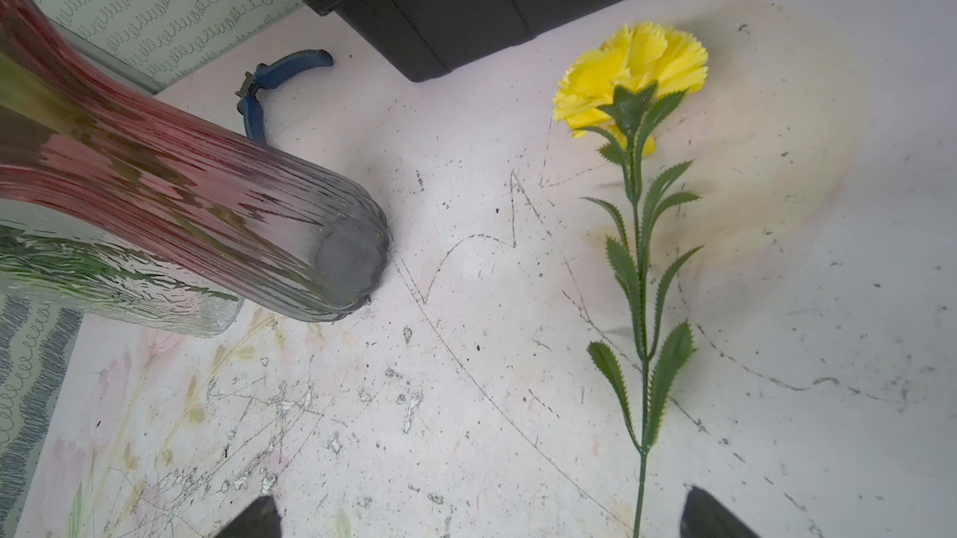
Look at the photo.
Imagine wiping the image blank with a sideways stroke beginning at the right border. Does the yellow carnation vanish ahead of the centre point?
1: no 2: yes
2
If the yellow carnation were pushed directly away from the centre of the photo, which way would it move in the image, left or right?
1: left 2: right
2
